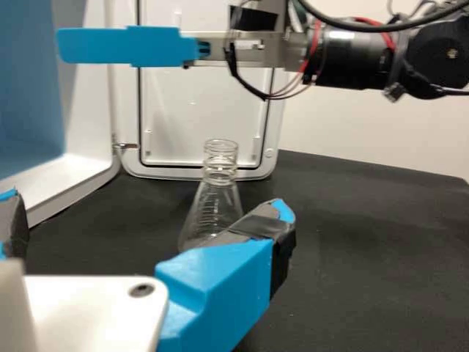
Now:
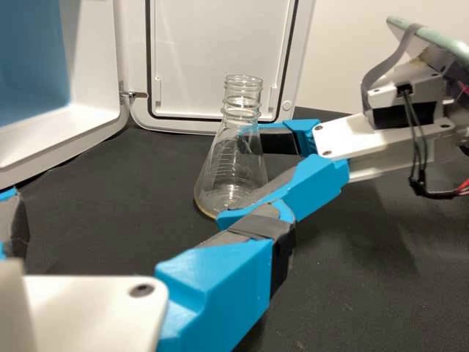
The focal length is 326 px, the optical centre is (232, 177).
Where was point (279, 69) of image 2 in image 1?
[260, 121]
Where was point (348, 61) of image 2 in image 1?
[325, 109]
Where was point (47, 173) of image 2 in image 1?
[41, 225]
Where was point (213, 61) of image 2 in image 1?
[199, 115]
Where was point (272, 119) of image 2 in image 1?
[256, 165]
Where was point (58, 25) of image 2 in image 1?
[57, 85]
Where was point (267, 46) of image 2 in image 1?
[249, 101]
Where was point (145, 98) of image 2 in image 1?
[136, 149]
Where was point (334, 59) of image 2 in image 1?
[312, 107]
